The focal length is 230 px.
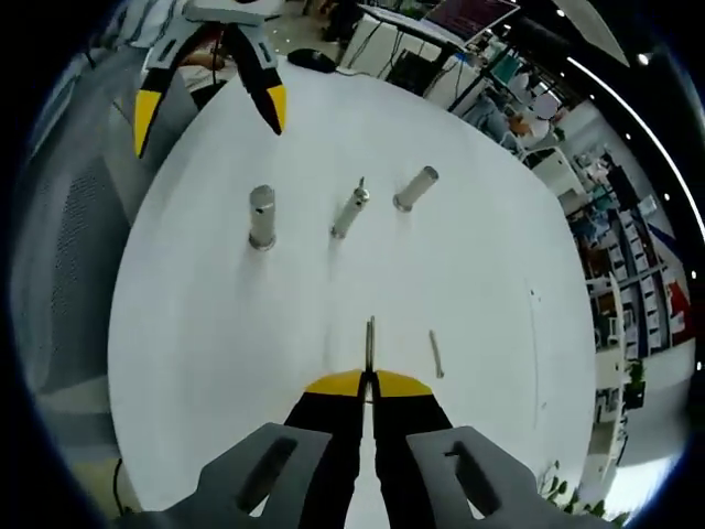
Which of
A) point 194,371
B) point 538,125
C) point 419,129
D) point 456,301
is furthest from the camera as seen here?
point 538,125

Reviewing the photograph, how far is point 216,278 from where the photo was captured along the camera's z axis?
0.549 feet

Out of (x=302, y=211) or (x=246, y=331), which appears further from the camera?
(x=302, y=211)

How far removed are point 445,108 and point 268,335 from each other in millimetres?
2132

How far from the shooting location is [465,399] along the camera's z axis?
0.22 m

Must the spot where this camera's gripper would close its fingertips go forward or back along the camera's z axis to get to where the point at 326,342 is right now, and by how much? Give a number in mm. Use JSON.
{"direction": "forward", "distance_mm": 63}

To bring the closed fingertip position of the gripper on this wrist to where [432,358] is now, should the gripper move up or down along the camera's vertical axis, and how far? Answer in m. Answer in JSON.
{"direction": "down", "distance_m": 0.030}

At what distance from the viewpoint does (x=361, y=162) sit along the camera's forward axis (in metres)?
0.28

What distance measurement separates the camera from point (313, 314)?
0.19 meters

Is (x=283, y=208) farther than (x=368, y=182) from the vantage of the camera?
No

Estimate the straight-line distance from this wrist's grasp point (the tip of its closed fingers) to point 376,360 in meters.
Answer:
0.08

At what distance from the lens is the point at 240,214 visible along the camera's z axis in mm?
194

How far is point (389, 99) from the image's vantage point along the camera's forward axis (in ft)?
1.26

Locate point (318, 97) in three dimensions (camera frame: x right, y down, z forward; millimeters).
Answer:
(-73, -282, 303)

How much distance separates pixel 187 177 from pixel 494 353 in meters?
0.42

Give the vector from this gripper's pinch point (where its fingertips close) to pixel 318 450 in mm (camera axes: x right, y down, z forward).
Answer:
(-16, -14, -78)

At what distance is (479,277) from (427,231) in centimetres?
9.9

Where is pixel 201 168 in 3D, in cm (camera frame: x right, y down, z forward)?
(-17.5, -10.9, 18.9)

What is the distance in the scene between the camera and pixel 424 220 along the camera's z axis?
284 mm

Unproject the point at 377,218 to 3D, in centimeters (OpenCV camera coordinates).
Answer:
(1.5, -5.6, 25.4)

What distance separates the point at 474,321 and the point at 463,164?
11.81 inches

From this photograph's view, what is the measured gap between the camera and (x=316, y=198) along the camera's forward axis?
0.23 meters

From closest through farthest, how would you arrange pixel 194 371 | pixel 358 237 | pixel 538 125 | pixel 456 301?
1. pixel 194 371
2. pixel 358 237
3. pixel 456 301
4. pixel 538 125

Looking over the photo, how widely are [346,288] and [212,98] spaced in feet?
1.14

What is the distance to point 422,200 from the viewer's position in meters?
0.30

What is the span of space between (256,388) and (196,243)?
0.13 meters
